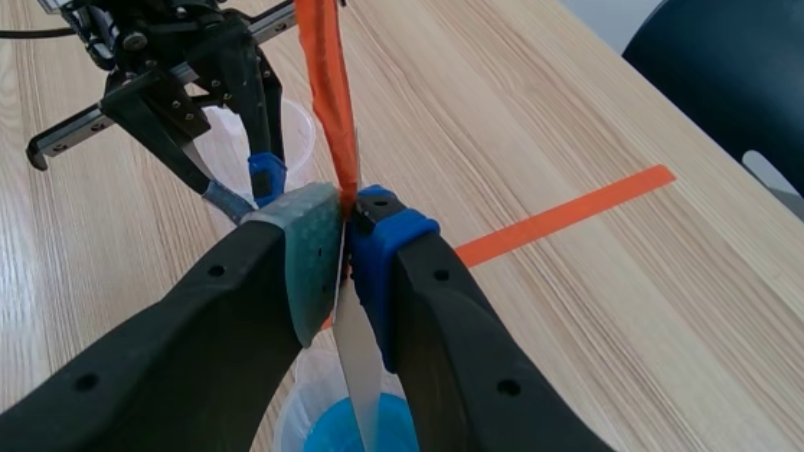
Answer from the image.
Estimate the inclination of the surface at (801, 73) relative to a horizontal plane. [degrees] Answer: 50
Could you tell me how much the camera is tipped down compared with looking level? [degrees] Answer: 57
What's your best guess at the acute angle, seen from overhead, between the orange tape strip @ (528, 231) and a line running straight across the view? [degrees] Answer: 25
